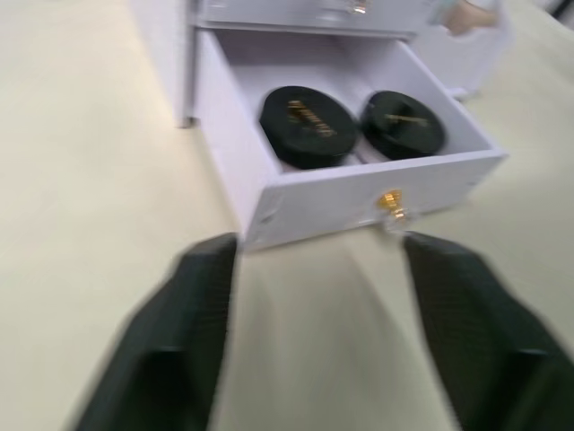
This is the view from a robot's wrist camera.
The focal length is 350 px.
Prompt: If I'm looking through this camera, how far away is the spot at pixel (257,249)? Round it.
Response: The depth is 7 in.

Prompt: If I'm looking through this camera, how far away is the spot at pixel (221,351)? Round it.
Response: The depth is 3 in.

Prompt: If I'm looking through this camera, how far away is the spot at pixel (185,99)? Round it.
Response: The depth is 8 in.

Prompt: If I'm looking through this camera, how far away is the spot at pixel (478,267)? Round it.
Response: The depth is 3 in.

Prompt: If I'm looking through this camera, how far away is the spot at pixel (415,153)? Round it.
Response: The depth is 8 in.

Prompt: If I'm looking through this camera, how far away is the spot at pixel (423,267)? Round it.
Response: The depth is 3 in.

